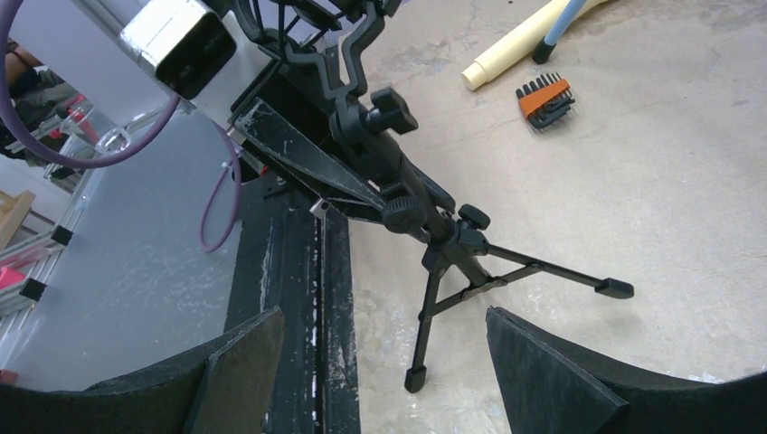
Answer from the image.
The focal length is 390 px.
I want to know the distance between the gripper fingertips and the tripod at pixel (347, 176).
roughly 104 mm
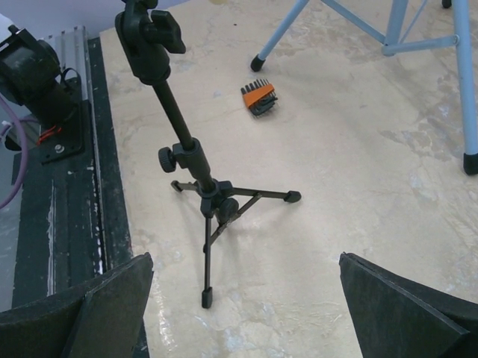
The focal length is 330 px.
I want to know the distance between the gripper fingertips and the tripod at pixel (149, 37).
roughly 133 mm
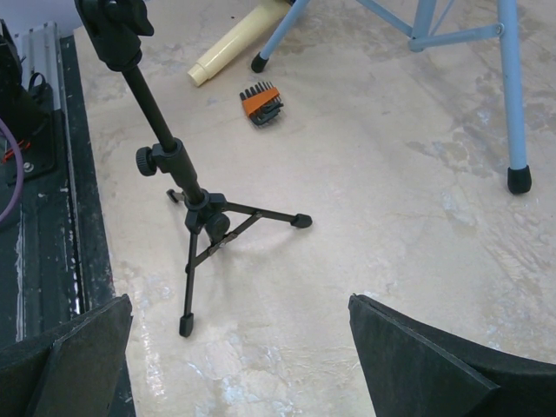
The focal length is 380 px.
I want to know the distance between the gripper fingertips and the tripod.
roughly 148 mm
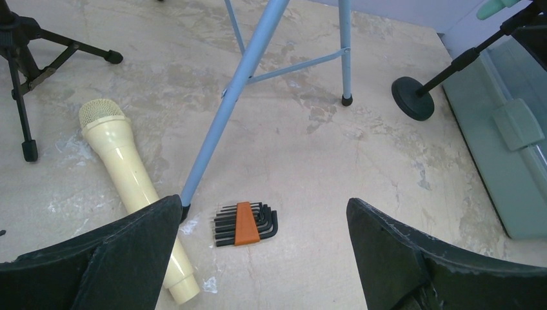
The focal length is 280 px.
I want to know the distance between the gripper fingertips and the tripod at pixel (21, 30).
roughly 285 mm
